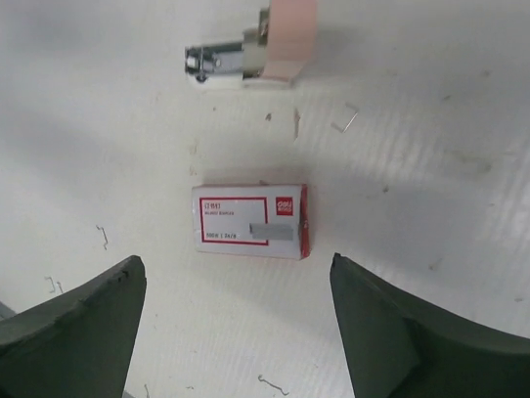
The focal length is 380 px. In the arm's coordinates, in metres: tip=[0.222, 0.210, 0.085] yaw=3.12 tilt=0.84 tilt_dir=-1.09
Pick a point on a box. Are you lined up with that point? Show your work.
Box: at (247, 220)
Going straight down, the gripper lands at: (292, 235)
Offset right in the picture ~ -0.026 m
Offset up in the picture ~ 0.005 m
Picture right, in the arm's axes = (cos(yaw), sin(yaw)) = (cos(3.12), sin(3.12)) = (-1.000, 0.022)
Picture up, in the arm's axes = (-sin(yaw), cos(yaw)) = (-0.022, -1.000)
Move = offset right * picture right + offset up * picture up = -0.026 * (-1.000, 0.022) + 0.005 * (-0.022, -1.000) = (0.026, -0.006) m
New position = tip + move = (0.222, 0.210) + (0.026, -0.006) = (0.248, 0.204) m
Length of the move = sqrt(0.026**2 + (-0.006)**2) = 0.027 m
Lined up (within 0.02 m)? 0.027 >= 0.02, so no
